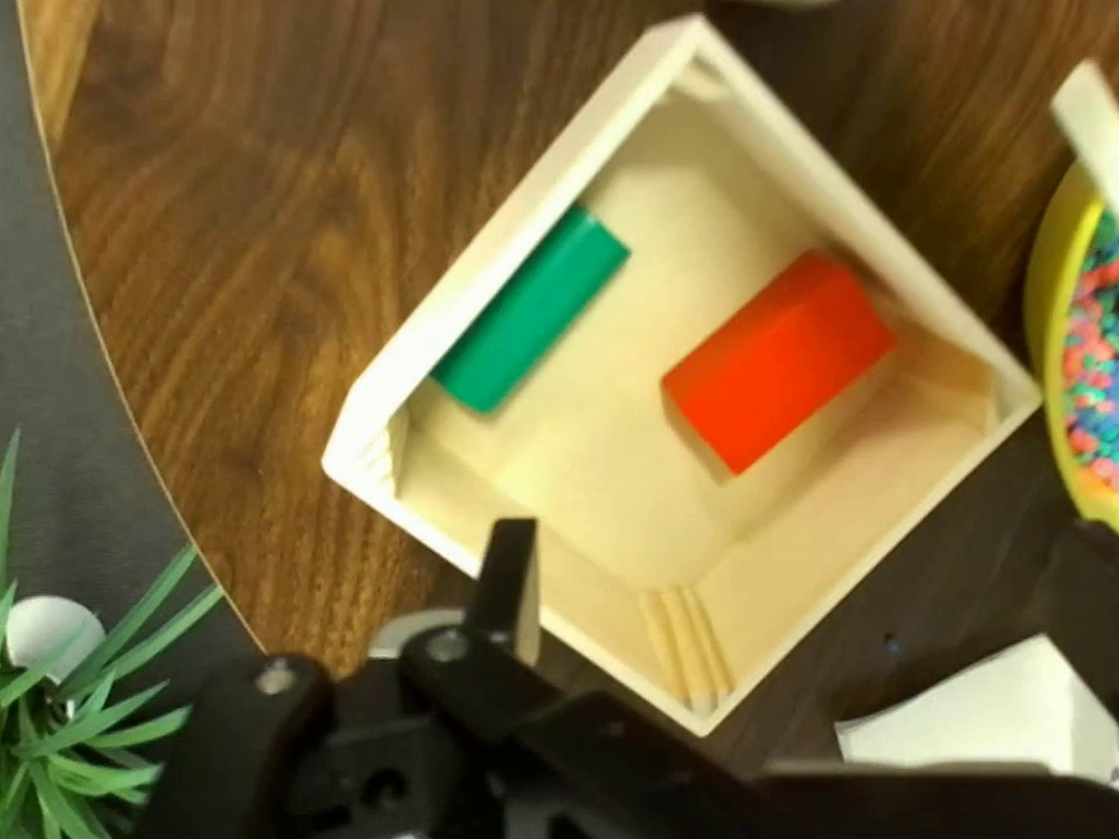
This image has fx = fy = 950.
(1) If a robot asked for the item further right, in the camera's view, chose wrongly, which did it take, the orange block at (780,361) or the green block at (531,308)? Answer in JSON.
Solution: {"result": "the green block"}
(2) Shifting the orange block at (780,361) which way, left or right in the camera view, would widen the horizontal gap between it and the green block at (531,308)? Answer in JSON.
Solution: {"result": "right"}
